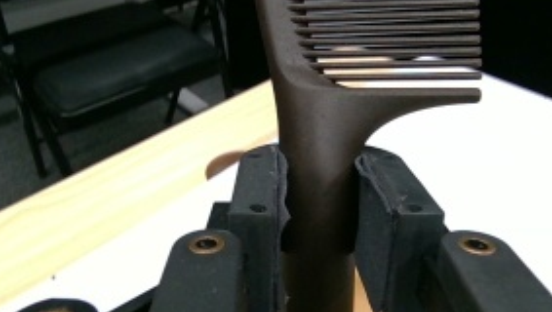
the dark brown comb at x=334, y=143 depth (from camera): 9.8 centimeters
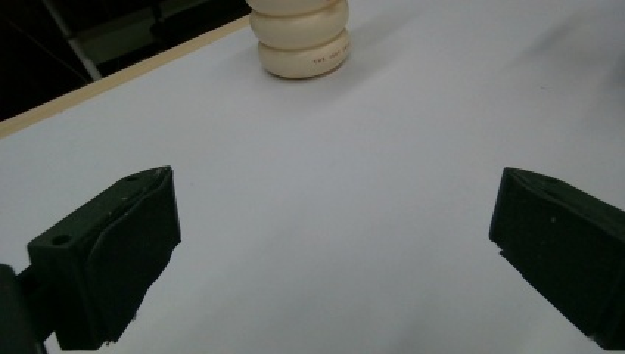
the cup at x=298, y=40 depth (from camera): 30.3 centimeters
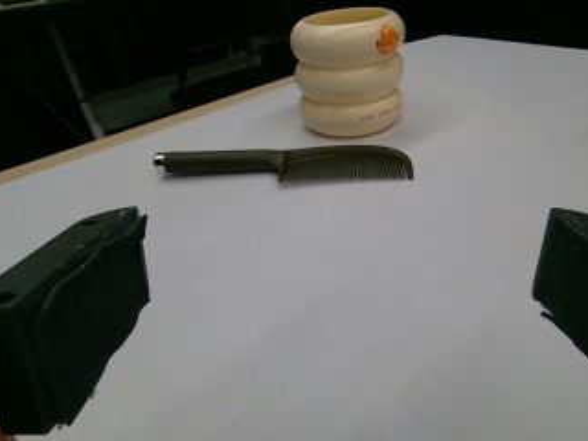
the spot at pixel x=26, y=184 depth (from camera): 37.8 centimeters
